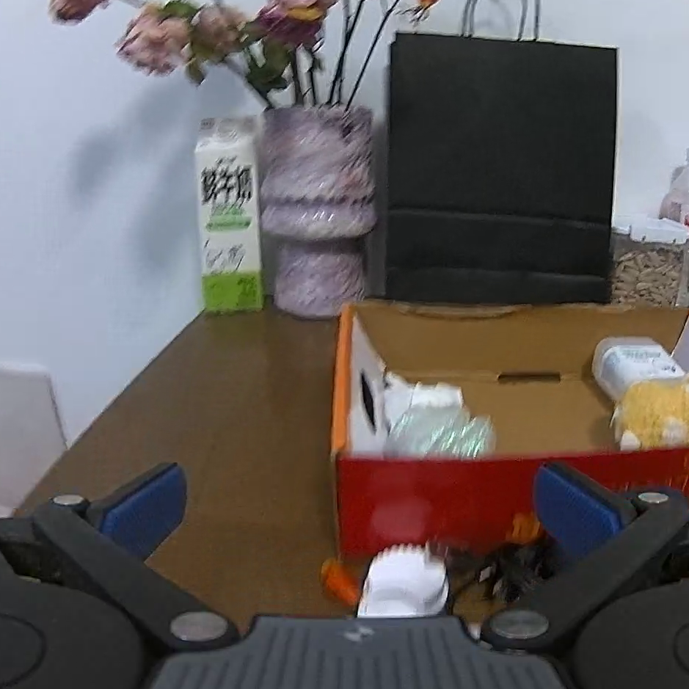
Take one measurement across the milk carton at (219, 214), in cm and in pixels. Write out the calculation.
True size ≈ 7.2 cm
Endpoints: (197, 215), (258, 214)
Apparent size = √((258 - 197)² + (215 - 214)²) = 61 px
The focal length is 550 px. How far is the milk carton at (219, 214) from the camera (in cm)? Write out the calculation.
Distance from the camera = focal length × true size / apparent size = 550 × 7.2 / 61 = 64.9 cm
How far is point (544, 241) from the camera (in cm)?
57.9
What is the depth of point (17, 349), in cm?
83.0
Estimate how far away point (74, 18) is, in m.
0.460
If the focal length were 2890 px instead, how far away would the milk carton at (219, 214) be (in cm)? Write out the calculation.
Distance from the camera = focal length × true size / apparent size = 2890 × 7.2 / 61 = 341.1 cm
